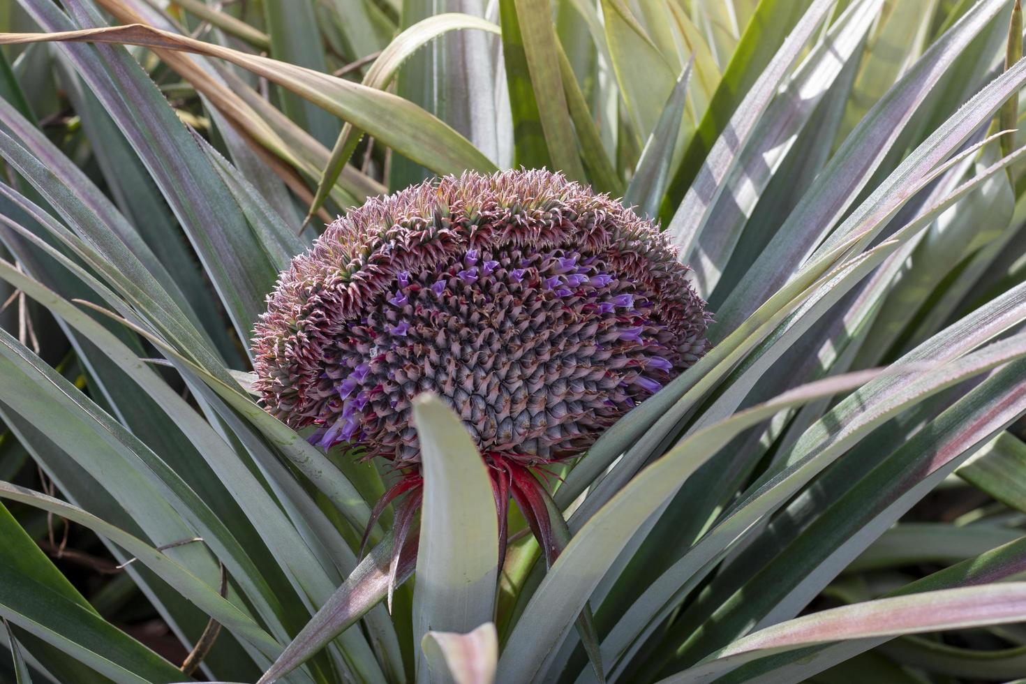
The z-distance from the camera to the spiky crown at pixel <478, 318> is 46.8 centimetres.
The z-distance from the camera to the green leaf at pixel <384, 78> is 63.0 centimetres.
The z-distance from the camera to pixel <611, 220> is 49.1 centimetres.
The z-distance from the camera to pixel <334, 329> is 47.5 centimetres.
